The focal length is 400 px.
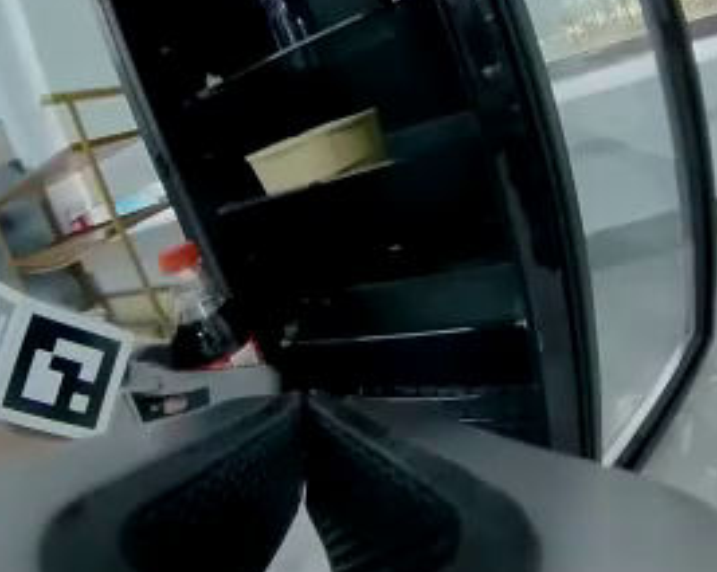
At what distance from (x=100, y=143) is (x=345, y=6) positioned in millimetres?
687

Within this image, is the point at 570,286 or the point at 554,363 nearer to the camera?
the point at 570,286

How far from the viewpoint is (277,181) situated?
399 mm

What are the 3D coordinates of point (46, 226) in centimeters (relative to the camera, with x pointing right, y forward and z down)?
(-114.2, 123.1, -16.6)

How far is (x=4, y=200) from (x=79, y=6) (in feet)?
2.41

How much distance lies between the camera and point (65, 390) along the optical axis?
17.9 centimetres

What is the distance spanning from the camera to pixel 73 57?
1.09m

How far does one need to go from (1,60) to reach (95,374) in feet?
5.55

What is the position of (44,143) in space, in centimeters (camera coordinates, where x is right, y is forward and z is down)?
(-120.8, 121.1, -49.4)

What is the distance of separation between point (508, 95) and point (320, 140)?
0.20 meters

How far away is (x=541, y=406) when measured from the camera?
14.09 inches

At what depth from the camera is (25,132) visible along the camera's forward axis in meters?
1.14

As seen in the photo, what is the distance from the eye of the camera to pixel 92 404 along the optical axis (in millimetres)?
188

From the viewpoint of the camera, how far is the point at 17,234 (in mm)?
1125

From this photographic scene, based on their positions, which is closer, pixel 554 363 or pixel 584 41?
pixel 554 363

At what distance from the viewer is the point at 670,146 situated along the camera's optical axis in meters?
0.44

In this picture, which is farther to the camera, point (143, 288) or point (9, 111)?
point (9, 111)
